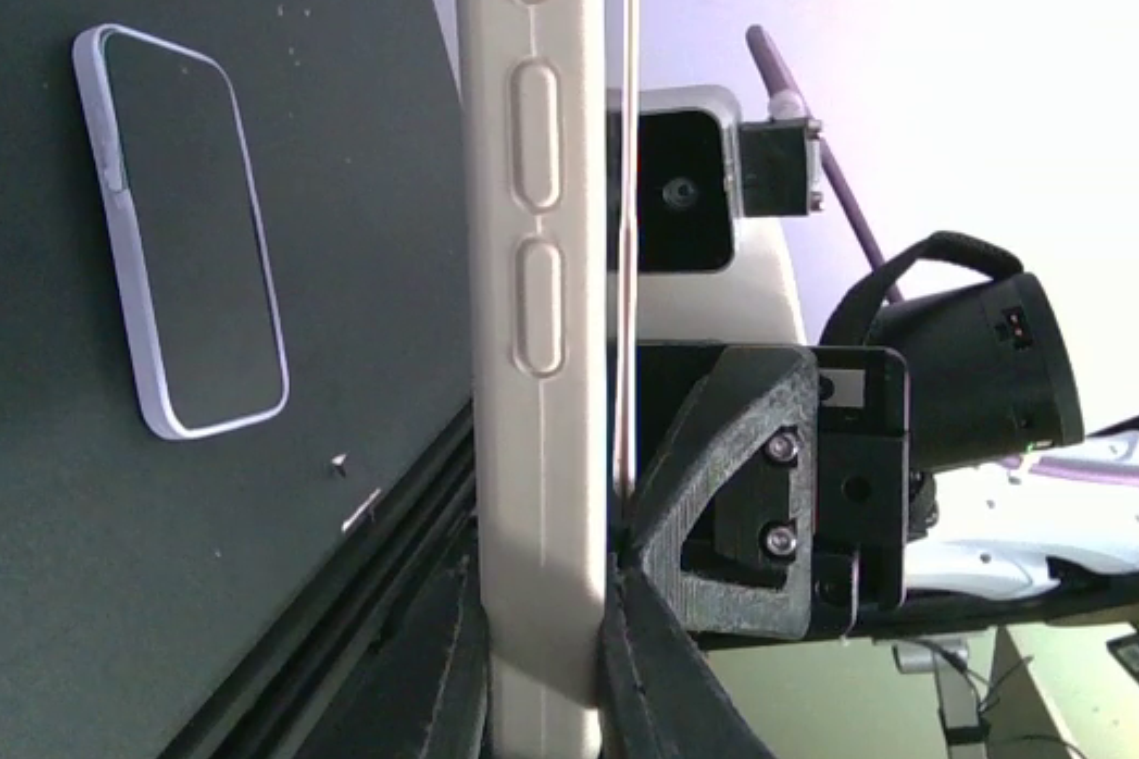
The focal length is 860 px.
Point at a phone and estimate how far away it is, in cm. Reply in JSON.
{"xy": [196, 290], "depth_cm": 32.1}
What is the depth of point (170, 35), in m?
0.351
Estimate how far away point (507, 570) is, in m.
0.073
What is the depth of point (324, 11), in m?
0.492
